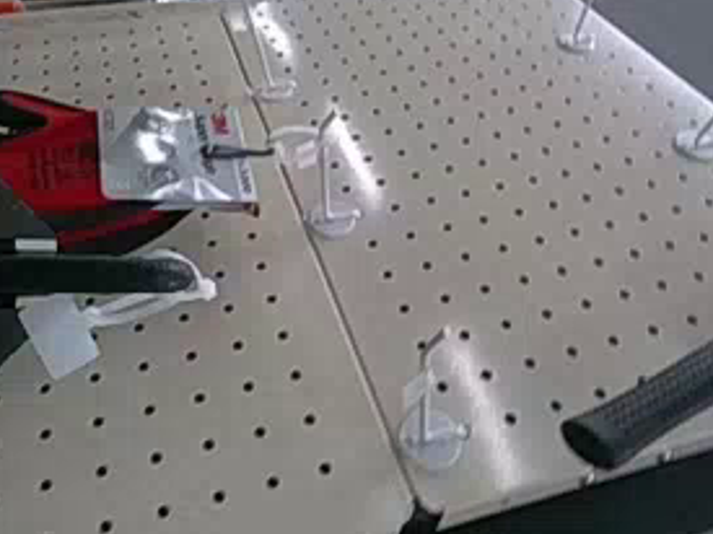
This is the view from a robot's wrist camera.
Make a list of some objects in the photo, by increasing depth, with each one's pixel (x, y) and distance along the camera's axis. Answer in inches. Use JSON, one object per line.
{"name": "white plastic hook", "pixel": [429, 436], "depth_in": 12.0}
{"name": "white plastic hook", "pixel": [330, 219], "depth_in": 16.1}

